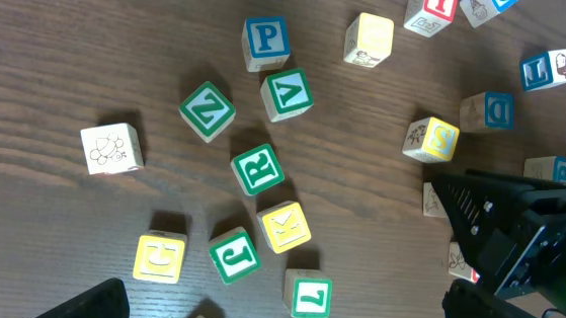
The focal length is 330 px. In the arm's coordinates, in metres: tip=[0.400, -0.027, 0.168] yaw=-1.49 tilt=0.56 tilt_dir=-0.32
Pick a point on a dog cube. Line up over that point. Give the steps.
Dog cube: at (307, 284)
Going straight down, the gripper lands at: (234, 239)
Offset right in the image ≈ 0.055 m
Offset up in the image ≈ -0.035 m
Image right, in the arm's axes = (cos(yaw), sin(yaw)) = (cos(-1.49), sin(-1.49)) = (0.081, -0.997)
Image up, in the arm's axes = (-sin(yaw), cos(yaw)) = (0.997, 0.081)
Move = offset right × image right + offset up × image up = 0.055 × (0.081, -0.997) + (-0.035) × (0.997, 0.081) = (-0.030, -0.058) m
Target = tip + move = (0.400, -0.027) + (-0.030, -0.058) = (0.370, -0.085) m
Length of the move = √((-0.030)² + (-0.058)²) = 0.065 m
Lined up before the move (within 0.02 m)? 0.065 ≥ 0.02, so no
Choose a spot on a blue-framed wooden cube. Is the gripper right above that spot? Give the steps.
Blue-framed wooden cube: at (264, 38)
Going straight down, the gripper lands at: (234, 239)
Offset right in the image ≈ 0.019 m
Offset up in the image ≈ 0.148 m
Image right, in the arm's axes = (cos(yaw), sin(yaw)) = (cos(-1.49), sin(-1.49)) = (0.081, -0.997)
Image up, in the arm's axes = (-sin(yaw), cos(yaw)) = (0.997, 0.081)
Move = offset right × image right + offset up × image up = 0.019 × (0.081, -0.997) + 0.148 × (0.997, 0.081) = (0.149, -0.007) m
Target = tip + move = (0.400, -0.027) + (0.149, -0.007) = (0.549, -0.034) m
Length of the move = √(0.149² + (-0.007)²) = 0.149 m
Lined up (within 0.02 m)? 0.149 ≥ 0.02, so no
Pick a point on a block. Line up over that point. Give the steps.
Block: at (370, 31)
Going straight down, the gripper lands at: (234, 239)
Offset right in the image ≈ 0.104 m
Offset up in the image ≈ 0.163 m
Image right, in the arm's axes = (cos(yaw), sin(yaw)) = (cos(-1.49), sin(-1.49)) = (0.081, -0.997)
Image up, in the arm's axes = (-sin(yaw), cos(yaw)) = (0.997, 0.081)
Move = offset right × image right + offset up × image up = 0.104 × (0.081, -0.997) + 0.163 × (0.997, 0.081) = (0.171, -0.090) m
Target = tip + move = (0.400, -0.027) + (0.171, -0.090) = (0.571, -0.117) m
Length of the move = √(0.171² + (-0.090)²) = 0.193 m
Lined up before the move (within 0.02 m)? 0.193 ≥ 0.02, so no
